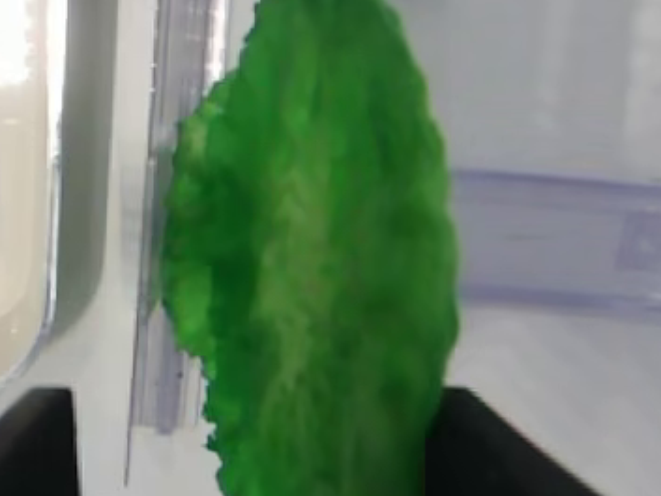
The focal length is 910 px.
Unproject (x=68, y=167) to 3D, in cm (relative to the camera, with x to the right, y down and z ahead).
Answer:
(-6.4, -2.0, 21.8)

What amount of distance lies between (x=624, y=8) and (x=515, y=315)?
0.079 m

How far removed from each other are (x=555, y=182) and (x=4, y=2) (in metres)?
0.139

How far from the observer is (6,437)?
0.098 meters

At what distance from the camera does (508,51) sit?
0.735ft

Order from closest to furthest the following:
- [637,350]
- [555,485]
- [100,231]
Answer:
1. [555,485]
2. [100,231]
3. [637,350]

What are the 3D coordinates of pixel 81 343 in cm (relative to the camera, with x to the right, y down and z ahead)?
(-6.5, 2.5, 23.5)

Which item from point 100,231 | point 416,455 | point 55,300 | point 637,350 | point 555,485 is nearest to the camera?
point 555,485

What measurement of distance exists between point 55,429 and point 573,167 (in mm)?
164

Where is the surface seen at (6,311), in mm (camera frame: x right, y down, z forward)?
(-83, 16, 228)

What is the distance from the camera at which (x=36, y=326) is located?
8.30 inches

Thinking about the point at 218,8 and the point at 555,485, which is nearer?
the point at 555,485

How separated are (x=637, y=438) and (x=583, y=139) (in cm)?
8.4

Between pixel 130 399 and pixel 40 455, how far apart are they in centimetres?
14.5

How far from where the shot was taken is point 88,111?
0.218m

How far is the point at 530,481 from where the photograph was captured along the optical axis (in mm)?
93

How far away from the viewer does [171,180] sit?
22.1cm

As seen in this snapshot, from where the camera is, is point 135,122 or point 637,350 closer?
point 135,122

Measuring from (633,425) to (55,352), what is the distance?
156 mm

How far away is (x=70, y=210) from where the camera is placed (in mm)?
222

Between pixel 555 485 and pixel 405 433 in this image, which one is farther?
pixel 405 433

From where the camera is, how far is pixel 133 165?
0.731 ft

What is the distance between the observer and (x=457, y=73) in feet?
0.737
